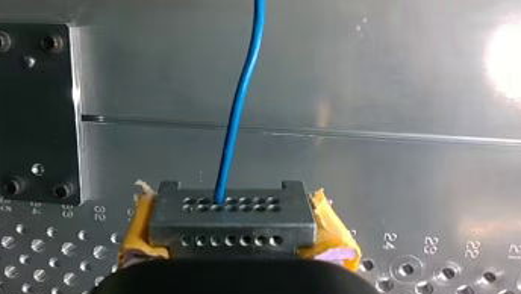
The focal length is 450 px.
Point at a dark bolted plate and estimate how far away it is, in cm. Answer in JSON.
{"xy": [31, 111], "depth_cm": 25.1}
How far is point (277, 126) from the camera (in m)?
0.23
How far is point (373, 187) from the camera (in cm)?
23.1
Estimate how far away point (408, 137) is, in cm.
22.2
